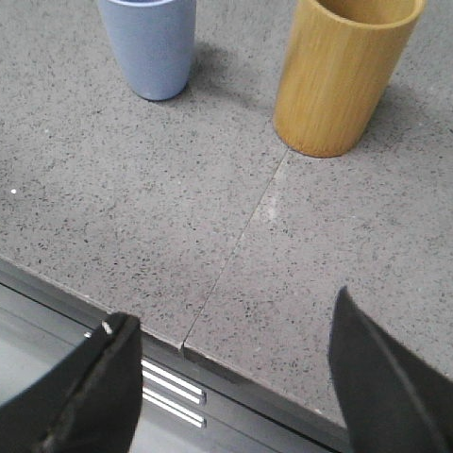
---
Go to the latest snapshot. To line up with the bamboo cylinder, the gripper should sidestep right.
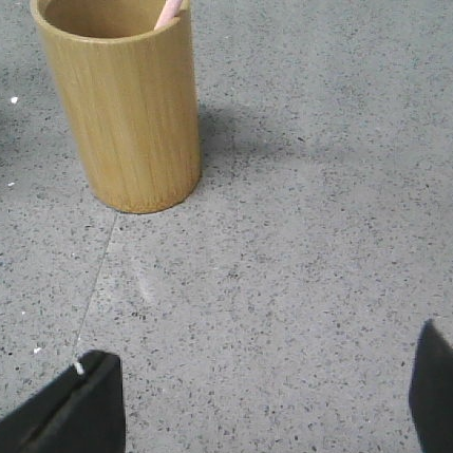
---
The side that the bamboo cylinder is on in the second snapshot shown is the left.
